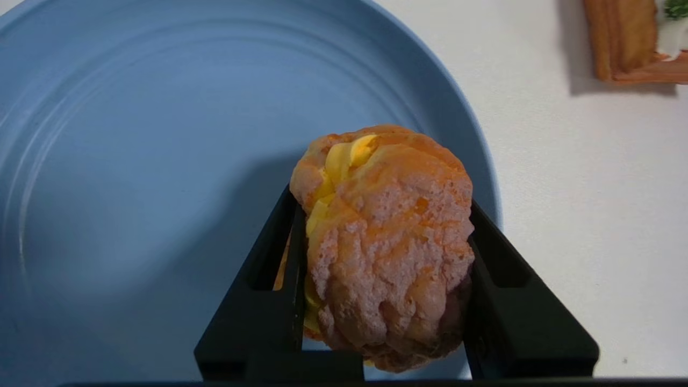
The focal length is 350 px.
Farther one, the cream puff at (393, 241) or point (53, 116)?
Point (53, 116) is further away.
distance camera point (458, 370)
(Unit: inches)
It's about 5.8 in away.
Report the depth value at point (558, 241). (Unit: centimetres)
That's 18.8 cm.
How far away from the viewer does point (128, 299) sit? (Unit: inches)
5.1 in or so.
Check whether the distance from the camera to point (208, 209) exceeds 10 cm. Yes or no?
Yes.
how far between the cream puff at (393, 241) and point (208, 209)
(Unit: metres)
It's about 0.088 m.
